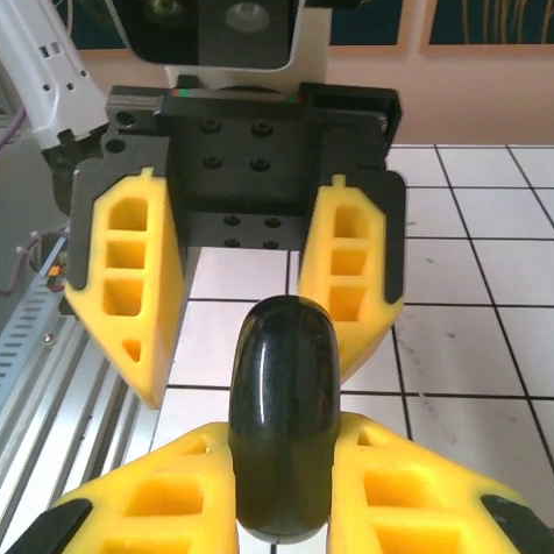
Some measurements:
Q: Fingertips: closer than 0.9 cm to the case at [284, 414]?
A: no
